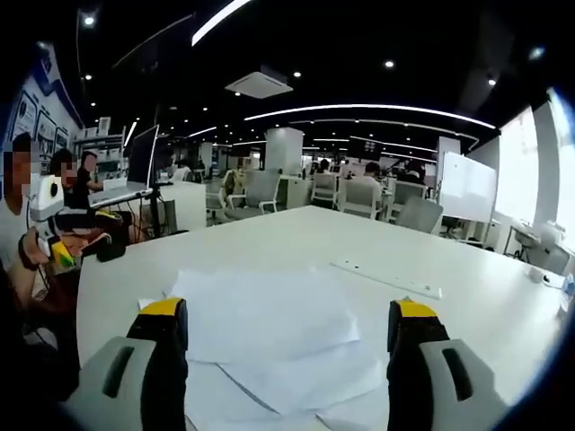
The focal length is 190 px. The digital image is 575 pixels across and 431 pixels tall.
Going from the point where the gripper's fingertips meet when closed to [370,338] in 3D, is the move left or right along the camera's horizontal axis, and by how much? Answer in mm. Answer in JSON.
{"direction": "right", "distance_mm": 114}

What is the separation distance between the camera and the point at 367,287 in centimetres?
36.0

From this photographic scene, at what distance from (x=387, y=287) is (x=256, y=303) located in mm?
279

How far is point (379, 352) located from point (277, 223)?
2.043ft

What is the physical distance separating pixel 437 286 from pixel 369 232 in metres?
0.42

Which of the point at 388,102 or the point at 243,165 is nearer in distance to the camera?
the point at 388,102

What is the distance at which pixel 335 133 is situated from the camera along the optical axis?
208.75 inches

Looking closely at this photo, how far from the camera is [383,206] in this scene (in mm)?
2278

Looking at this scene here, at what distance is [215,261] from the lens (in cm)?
42.5

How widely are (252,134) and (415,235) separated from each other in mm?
5426

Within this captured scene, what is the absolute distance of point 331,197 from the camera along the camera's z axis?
3644mm

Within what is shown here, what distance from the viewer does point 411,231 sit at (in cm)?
78.3

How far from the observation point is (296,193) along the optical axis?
12.617 feet

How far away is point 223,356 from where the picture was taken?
0.18 m

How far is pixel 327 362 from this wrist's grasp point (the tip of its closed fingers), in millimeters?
146

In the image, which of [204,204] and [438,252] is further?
[204,204]

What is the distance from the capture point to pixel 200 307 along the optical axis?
263 millimetres

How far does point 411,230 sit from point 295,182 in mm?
3106

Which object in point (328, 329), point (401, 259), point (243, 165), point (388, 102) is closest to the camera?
point (328, 329)

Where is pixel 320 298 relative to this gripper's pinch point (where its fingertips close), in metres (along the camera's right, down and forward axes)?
(0.048, 0.094, 0.196)

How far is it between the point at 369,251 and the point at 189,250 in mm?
528

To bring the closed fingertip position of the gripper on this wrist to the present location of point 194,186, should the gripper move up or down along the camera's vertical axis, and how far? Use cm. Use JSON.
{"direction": "up", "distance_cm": 40.6}

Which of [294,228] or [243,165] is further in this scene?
[243,165]

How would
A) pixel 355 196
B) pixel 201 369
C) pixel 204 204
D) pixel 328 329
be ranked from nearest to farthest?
pixel 201 369
pixel 328 329
pixel 204 204
pixel 355 196

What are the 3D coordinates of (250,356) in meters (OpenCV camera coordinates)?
(-0.048, 0.177, 0.189)

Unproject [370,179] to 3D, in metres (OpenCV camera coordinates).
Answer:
(1.073, -0.505, 2.256)

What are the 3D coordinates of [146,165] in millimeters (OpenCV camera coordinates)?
(-519, -193, 533)
